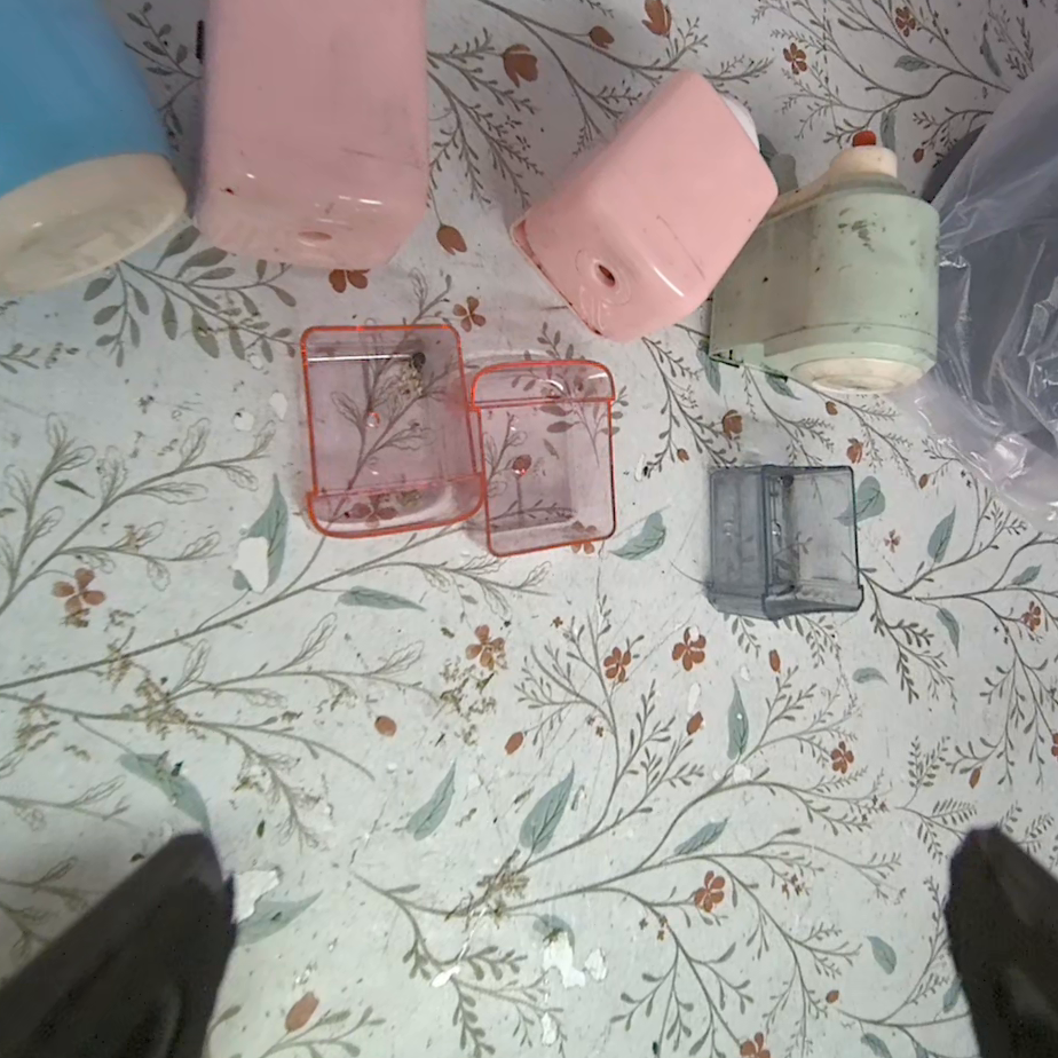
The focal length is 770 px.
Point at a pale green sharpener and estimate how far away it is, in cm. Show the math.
Location: (824, 297)
Endpoints: (820, 390), (826, 172)
Apparent size = √((826 − 820)² + (390 − 172)²) = 218 px
Physical size ≈ 7.6 cm
Depth = focal length × physical size ÷ apparent size = 770 × 7.6 ÷ 218 = 26.8 cm
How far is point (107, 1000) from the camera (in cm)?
7.2
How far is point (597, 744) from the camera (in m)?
0.295
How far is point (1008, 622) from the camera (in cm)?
41.9
